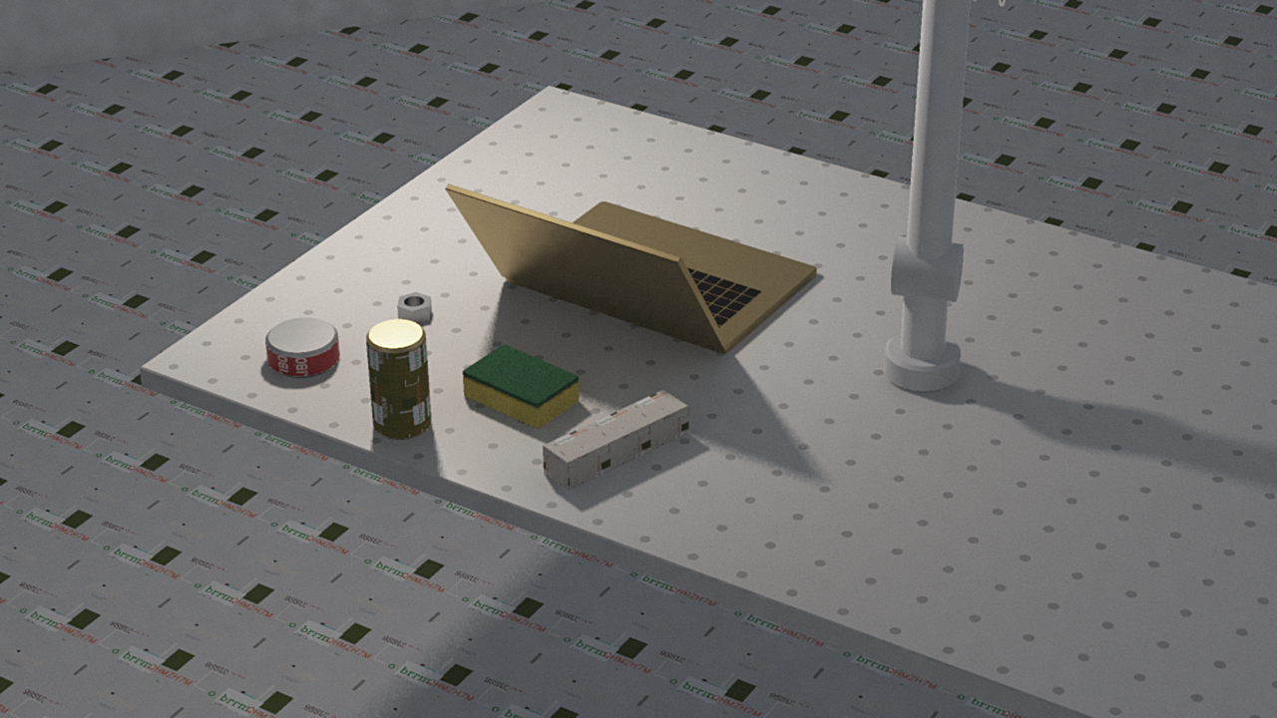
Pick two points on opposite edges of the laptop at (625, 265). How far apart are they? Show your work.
Actual span ≈ 39.0 cm
Endpoints: (462, 215), (774, 311)
Apparent span = √((774 − 462)² + (311 − 215)²) = 326 px
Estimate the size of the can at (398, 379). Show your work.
Actual span ≈ 13.5 cm
Endpoints: (394, 320), (403, 439)
Apparent span = √((403 − 394)² + (439 − 320)²) = 119 px
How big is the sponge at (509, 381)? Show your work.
Actual span ≈ 12.5 cm
Endpoints: (471, 365), (570, 407)
Apparent span = √((570 − 471)² + (407 − 365)²) = 108 px
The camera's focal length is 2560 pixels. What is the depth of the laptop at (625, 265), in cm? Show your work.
Distance = focal length × actual span ÷ apparent span = 2560 × 39.0 ÷ 326 = 306.3 cm
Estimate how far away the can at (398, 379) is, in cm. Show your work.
Distance = focal length × actual span ÷ apparent span = 2560 × 13.5 ÷ 119 = 290.4 cm
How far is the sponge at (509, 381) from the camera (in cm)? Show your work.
Distance = focal length × actual span ÷ apparent span = 2560 × 12.5 ÷ 108 = 296.3 cm
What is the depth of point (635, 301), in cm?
299.4
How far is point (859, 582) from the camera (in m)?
2.626
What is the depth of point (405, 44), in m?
5.713
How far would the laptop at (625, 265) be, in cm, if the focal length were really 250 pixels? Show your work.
Distance = focal length × actual span ÷ apparent span = 250 × 39.0 ÷ 326 = 29.9 cm
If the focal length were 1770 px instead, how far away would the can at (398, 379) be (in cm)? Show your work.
Distance = focal length × actual span ÷ apparent span = 1770 × 13.5 ÷ 119 = 200.8 cm
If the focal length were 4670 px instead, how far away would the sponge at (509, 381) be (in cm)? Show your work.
Distance = focal length × actual span ÷ apparent span = 4670 × 12.5 ÷ 108 = 540.5 cm
